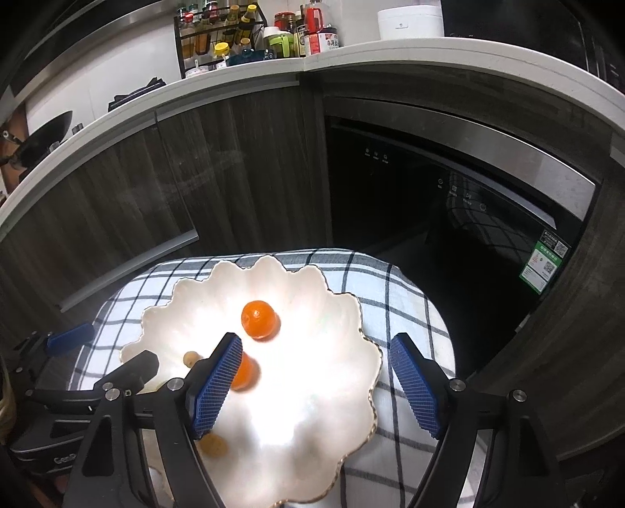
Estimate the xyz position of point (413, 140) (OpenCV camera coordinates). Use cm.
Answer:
(16.4, -21.7, 34.0)

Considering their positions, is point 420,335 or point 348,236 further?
point 348,236

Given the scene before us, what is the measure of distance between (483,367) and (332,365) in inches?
14.33

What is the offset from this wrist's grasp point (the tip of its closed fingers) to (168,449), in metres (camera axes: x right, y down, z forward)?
(-0.042, 0.013, -0.086)

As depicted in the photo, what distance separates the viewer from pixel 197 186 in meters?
0.53

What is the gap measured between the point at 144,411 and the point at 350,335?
7.62 inches

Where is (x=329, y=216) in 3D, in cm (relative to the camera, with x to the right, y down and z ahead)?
(4.3, -17.0, 75.8)

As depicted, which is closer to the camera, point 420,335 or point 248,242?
point 420,335

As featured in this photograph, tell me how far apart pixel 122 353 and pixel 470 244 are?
1.667 feet

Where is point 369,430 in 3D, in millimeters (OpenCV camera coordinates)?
(39, 115, 143)

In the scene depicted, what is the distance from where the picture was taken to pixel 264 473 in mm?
163

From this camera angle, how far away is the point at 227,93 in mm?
418

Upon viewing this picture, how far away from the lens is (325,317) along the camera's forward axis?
10.14 inches

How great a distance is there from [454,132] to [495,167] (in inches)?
3.03

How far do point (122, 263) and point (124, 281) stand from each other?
0.06 metres

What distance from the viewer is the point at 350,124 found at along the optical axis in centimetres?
46.0

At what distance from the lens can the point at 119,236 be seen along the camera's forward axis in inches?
18.72

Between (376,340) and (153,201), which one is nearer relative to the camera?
(376,340)

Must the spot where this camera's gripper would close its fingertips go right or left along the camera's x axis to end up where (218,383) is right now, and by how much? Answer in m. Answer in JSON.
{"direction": "left", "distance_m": 0.041}

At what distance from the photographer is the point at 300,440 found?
0.19m

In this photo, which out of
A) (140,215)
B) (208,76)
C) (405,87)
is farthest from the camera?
(140,215)

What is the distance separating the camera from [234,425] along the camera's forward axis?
0.20 meters

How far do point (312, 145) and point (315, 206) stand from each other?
19.8 cm

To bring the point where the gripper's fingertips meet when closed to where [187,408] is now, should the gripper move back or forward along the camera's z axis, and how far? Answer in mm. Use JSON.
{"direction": "back", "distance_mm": 65}

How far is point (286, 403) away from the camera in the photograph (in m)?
0.22

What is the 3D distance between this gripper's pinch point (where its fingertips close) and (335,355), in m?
0.12

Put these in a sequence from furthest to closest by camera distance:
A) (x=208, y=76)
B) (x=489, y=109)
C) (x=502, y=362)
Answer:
(x=208, y=76) > (x=502, y=362) > (x=489, y=109)
